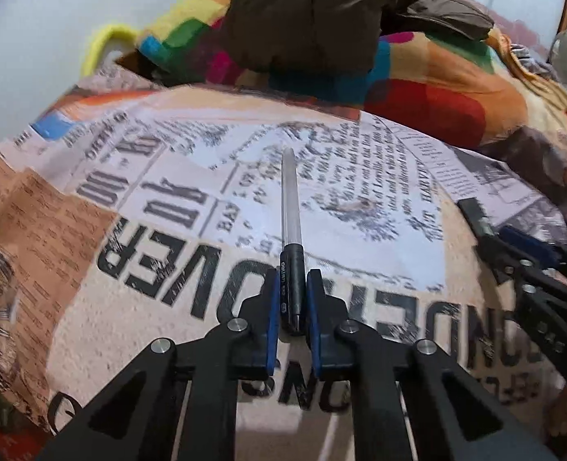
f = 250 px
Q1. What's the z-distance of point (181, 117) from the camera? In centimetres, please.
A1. 21.9 centimetres

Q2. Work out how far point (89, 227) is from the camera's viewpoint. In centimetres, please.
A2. 14.5 centimetres

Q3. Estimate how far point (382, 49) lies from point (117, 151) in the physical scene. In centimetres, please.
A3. 32.8 centimetres

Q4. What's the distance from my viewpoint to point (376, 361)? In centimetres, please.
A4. 6.1 centimetres

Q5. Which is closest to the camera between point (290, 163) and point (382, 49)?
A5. Point (290, 163)

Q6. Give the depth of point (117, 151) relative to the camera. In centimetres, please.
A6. 19.2 centimetres

